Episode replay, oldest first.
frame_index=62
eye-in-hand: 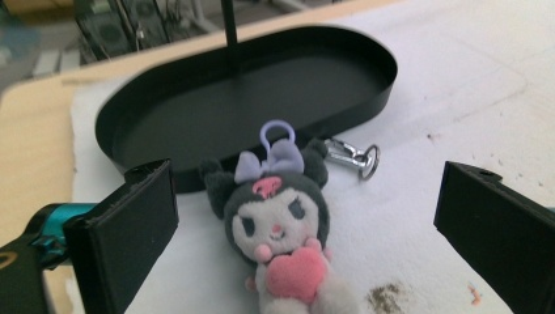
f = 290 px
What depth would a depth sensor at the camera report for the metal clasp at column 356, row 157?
Around 245 mm.

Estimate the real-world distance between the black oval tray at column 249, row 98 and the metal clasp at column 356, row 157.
I get 129 mm.

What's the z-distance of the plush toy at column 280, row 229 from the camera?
Roughly 156 mm from the viewpoint.

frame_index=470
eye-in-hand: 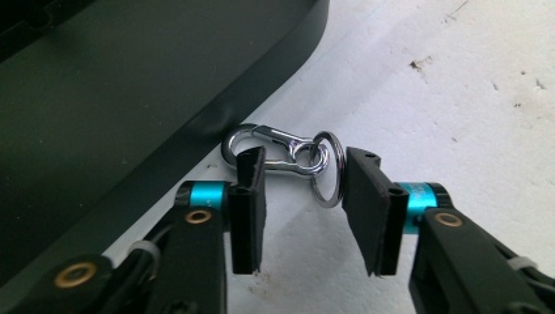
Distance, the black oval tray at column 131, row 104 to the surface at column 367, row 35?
About 131 mm apart.

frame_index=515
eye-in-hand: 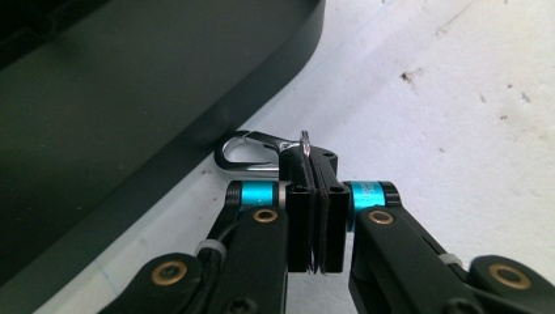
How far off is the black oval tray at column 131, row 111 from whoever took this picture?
Close to 150 mm.

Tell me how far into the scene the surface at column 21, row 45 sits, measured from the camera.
172 mm from the camera.

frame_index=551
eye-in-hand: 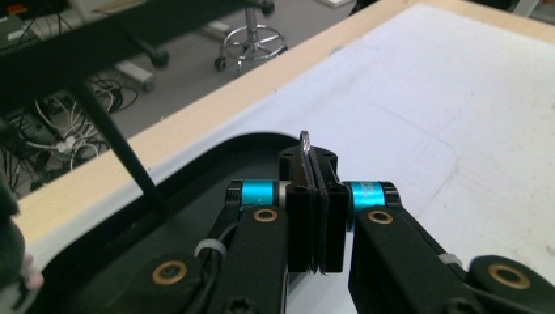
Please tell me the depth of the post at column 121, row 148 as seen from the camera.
Close to 196 mm.

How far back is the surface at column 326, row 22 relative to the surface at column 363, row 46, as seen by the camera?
by 1445 mm

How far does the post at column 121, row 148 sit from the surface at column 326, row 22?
They're about 1996 mm apart.

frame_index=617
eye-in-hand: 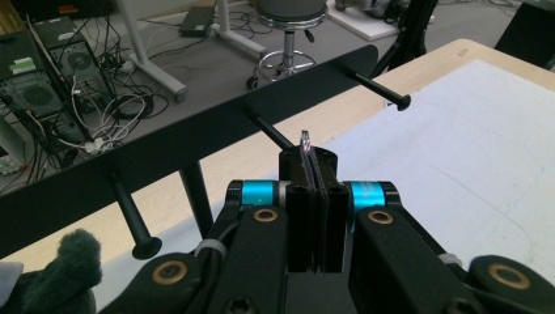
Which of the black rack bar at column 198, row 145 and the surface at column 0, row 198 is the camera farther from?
The more distant is the black rack bar at column 198, row 145.

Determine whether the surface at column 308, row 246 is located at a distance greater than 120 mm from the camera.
No.

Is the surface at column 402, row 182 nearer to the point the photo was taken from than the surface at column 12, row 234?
No.

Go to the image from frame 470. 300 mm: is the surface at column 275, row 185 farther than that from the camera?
No.

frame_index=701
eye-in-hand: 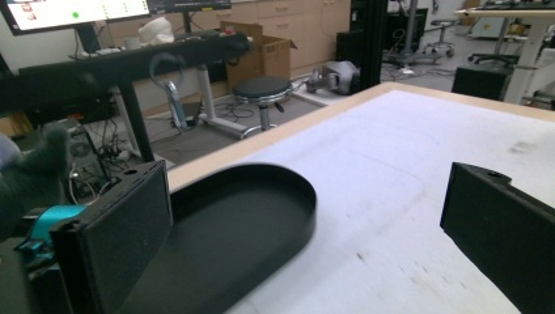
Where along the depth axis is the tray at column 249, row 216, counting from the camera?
Maybe 337 mm.

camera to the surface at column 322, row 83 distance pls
That's 2598 mm.

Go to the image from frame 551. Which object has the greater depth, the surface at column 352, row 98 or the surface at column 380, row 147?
The surface at column 352, row 98 is the farther one.

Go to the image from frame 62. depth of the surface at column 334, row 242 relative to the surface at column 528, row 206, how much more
Roughly 135 mm.

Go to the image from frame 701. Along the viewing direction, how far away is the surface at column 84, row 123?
About 2382 mm from the camera.

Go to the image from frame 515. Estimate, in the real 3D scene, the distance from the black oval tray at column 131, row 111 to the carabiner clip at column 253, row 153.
approx 71 mm

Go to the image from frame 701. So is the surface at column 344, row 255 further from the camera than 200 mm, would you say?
Yes.

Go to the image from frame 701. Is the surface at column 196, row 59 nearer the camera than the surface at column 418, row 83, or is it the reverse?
The surface at column 196, row 59 is in front.

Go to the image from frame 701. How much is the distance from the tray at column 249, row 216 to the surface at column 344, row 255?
That's roughly 118 mm.

